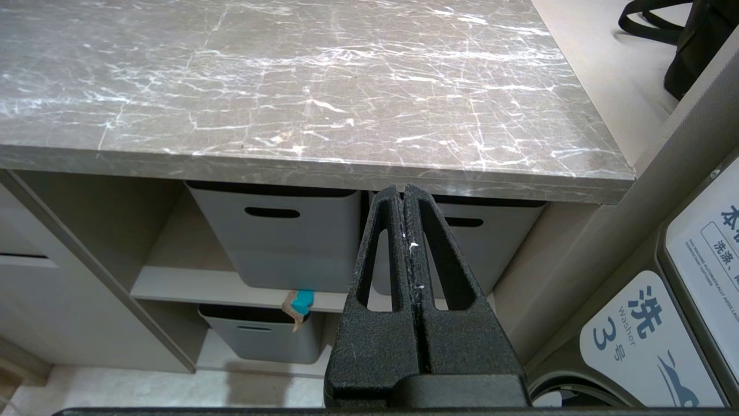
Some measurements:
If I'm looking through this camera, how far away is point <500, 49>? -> 544 millimeters
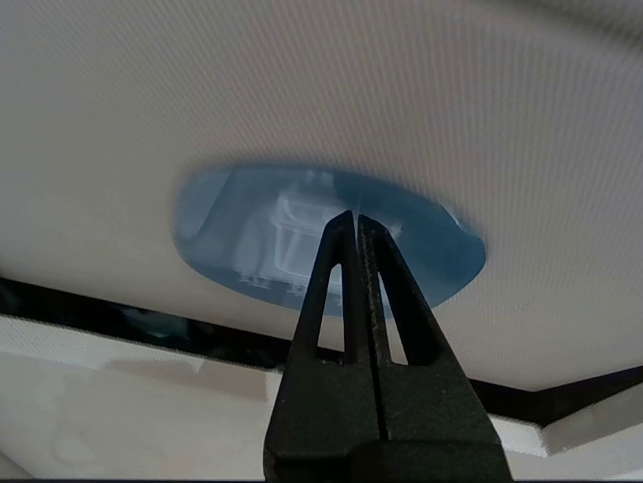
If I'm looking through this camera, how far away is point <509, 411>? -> 235 millimeters
